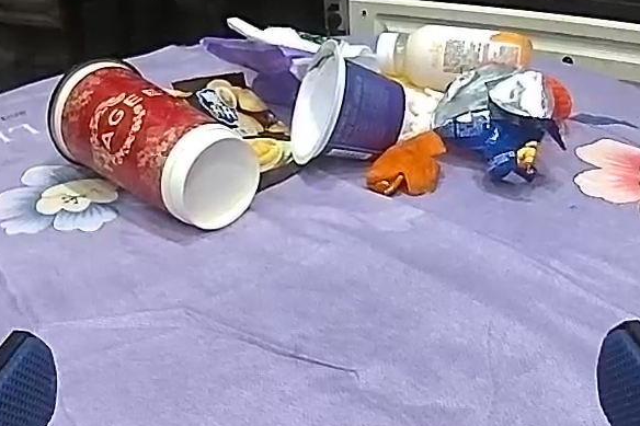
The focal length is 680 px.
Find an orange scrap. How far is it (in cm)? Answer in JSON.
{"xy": [408, 162], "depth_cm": 45.2}
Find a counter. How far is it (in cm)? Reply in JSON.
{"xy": [281, 337], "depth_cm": 30.2}
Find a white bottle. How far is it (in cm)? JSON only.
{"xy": [453, 53], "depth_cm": 58.5}
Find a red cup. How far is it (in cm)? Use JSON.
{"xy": [150, 145], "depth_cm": 40.0}
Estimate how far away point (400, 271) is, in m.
0.351
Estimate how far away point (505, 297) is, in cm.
32.2
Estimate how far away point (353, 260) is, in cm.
36.5
